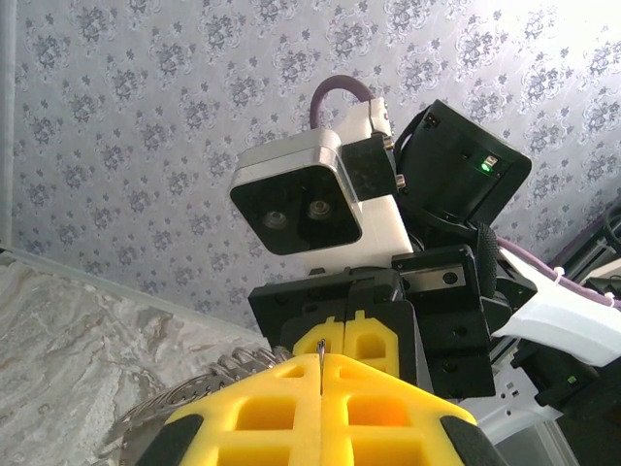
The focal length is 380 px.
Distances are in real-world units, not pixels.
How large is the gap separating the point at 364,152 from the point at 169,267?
70.6cm

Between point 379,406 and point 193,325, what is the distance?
2.315 feet

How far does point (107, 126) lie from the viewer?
24.52 inches

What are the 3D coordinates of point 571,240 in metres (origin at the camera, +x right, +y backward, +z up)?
(0.472, -0.696, -0.012)

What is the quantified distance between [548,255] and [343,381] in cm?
77.5

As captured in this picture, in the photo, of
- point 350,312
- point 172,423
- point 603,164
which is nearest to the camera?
point 172,423

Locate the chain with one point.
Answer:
(195,385)

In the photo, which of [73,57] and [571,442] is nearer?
[73,57]

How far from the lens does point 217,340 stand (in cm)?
71.8

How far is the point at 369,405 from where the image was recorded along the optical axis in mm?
72

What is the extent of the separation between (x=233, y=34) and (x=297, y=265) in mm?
413

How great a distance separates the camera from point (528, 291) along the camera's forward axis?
274 millimetres

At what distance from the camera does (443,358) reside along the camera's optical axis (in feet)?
0.55

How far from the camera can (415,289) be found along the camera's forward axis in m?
0.17

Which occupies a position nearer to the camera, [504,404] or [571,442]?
[504,404]

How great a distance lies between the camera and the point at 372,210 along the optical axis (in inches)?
6.43

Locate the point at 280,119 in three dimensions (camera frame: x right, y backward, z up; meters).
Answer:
(-0.055, -0.607, 0.181)

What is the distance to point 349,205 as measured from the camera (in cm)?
14.0
